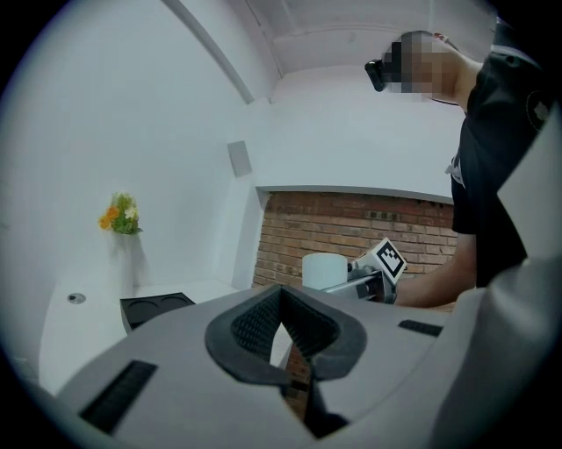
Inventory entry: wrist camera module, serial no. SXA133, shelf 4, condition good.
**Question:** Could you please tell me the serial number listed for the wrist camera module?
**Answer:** SXA133

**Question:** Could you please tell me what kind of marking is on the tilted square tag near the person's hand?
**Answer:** It has a black-and-white, blocky square pattern, like a printed tracking marker.

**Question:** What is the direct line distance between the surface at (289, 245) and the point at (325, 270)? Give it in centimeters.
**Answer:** ~66.0cm.

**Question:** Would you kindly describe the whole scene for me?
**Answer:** The view looks past a gripper's dark jaws into a room with white walls and a section of brick. On the left, yellow and orange flowers stand in a white vase on a white surface, near a flat black object. On the right, a person in dark clothing and a head-mounted device is reaching towards a device with a square tag, beside a pale cylinder.

